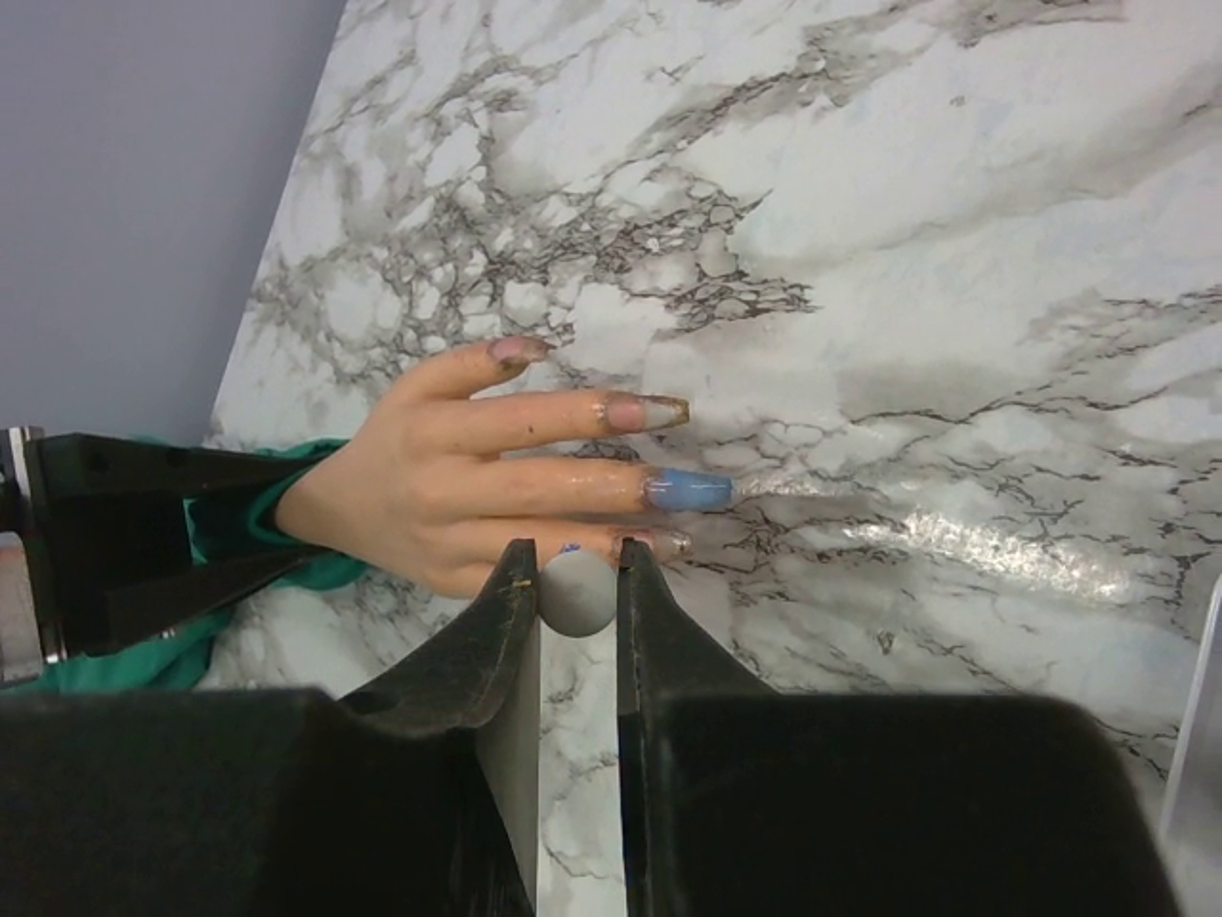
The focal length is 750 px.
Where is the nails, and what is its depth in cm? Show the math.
Location: (688, 491)
Endpoints: (646, 490), (736, 490)
Size in pixels = 736 - 646 = 90 px
Actual size ≈ 2.4 cm
Depth = focal length × actual size / size in pixels = 750 × 2.4 / 90 = 20.0 cm
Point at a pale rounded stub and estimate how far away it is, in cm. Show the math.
Location: (575, 597)
Endpoints: (577, 549), (577, 637)
Size in pixels = 637 - 549 = 88 px
Actual size ≈ 1.6 cm
Depth = focal length × actual size / size in pixels = 750 × 1.6 / 88 = 13.6 cm
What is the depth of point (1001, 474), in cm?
21.4
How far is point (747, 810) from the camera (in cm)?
3.6
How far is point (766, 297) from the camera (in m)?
0.28
